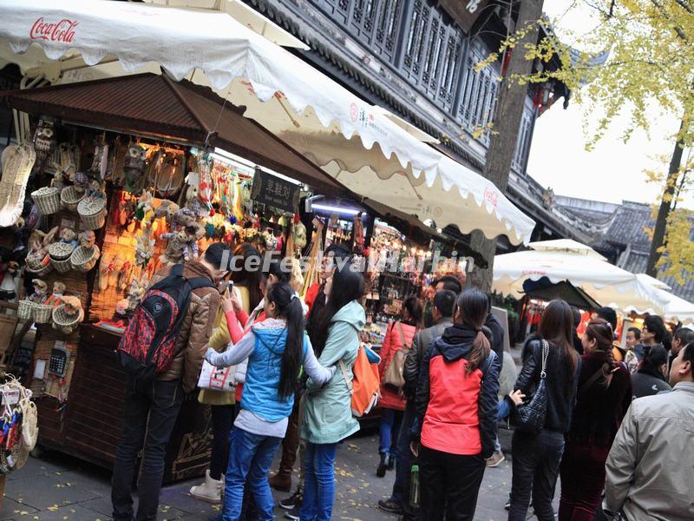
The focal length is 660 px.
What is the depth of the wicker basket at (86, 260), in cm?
548.8
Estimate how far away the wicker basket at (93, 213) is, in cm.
548.8
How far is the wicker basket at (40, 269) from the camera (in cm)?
558.2
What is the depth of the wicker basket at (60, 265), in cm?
550.8
